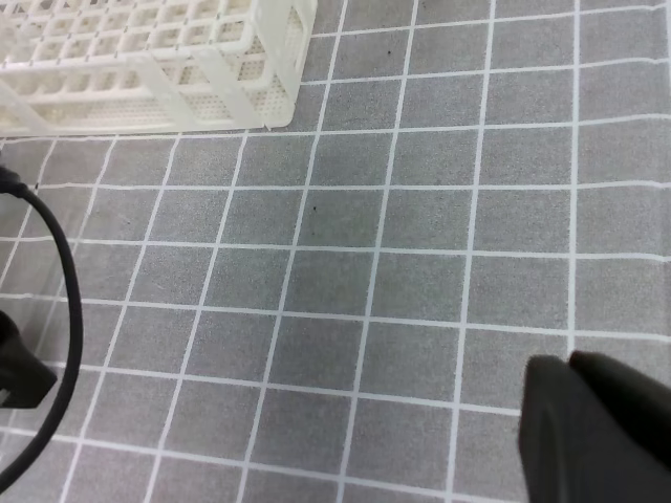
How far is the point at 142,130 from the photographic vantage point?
408 mm

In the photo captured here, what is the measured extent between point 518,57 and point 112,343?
0.900 feet

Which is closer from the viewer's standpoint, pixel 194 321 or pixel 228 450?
pixel 228 450

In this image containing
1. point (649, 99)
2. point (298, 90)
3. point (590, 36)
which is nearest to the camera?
point (649, 99)

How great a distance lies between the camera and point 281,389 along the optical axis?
31.2cm

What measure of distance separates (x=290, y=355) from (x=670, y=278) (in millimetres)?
178

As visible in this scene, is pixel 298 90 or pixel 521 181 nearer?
pixel 521 181

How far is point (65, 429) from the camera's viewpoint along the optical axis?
1.103 feet

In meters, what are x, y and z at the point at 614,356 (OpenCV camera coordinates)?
(0.125, 0.038, 0.276)

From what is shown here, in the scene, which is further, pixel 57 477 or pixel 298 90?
pixel 298 90

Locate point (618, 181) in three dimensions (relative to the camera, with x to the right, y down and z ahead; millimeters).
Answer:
(142, -42, 310)

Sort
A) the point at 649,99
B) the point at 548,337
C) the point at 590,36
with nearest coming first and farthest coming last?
1. the point at 548,337
2. the point at 649,99
3. the point at 590,36

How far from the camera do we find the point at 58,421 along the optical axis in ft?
1.113

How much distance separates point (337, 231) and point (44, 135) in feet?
0.757

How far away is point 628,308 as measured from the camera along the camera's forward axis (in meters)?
0.283

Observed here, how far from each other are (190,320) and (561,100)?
0.229 metres

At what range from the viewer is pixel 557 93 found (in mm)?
341

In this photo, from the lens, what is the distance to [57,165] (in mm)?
423

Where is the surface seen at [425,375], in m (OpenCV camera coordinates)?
(0.047, 0.049, 0.296)

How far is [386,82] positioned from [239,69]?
87 mm

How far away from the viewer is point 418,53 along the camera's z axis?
37.8 cm

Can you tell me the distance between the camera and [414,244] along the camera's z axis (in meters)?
0.326

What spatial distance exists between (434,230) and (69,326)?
0.211 meters
